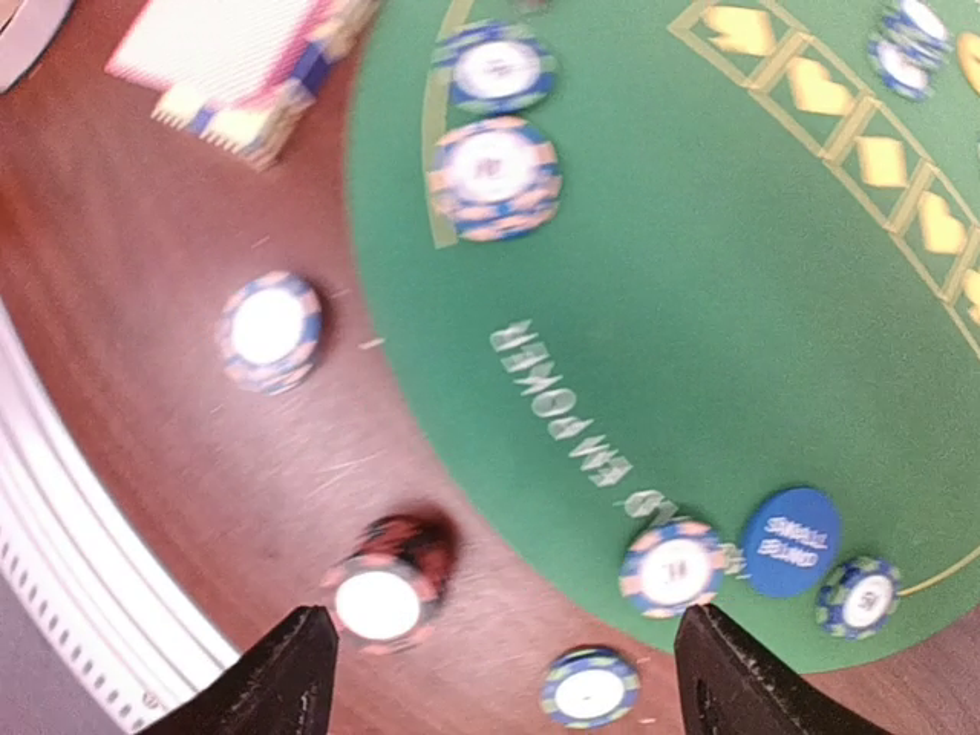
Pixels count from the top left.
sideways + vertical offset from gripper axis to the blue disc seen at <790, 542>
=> 12.0 cm to the right and 5.5 cm down
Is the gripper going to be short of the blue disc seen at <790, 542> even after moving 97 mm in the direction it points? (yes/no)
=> no
